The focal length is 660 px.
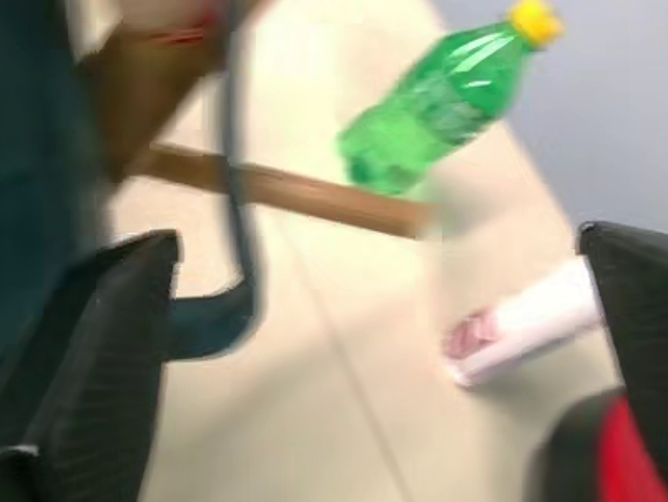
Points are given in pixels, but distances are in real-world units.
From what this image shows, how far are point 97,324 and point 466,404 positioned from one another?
1.147 feet

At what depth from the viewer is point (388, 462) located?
1.090ft

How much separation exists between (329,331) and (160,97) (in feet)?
0.808

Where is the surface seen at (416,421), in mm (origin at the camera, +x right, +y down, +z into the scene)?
(44, 91, 360)

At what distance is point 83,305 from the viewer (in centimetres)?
7.1

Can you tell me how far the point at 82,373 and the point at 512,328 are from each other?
32.0 centimetres

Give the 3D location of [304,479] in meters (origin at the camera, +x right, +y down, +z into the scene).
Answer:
(-0.013, 0.101, 0.295)

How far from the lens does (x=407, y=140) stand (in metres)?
0.417

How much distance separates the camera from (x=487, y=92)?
38.2 centimetres

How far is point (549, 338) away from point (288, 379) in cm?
14.0

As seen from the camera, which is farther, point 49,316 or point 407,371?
point 407,371

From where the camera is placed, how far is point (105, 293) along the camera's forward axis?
72mm

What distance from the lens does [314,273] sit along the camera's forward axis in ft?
1.221

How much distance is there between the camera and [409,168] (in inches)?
16.94

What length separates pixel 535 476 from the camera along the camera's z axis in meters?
0.393

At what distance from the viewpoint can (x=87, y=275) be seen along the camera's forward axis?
0.076 meters

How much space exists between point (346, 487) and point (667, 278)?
25.3 centimetres

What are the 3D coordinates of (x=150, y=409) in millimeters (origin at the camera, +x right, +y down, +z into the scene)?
(-24, 20, 85)

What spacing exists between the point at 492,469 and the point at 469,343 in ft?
0.230
